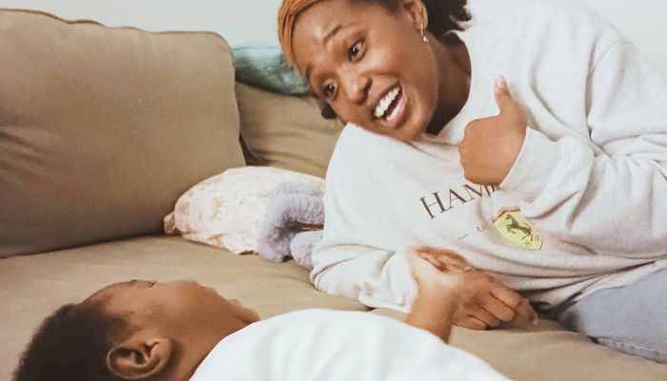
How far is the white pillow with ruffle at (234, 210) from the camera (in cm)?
119.4
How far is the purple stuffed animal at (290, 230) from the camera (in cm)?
113.2
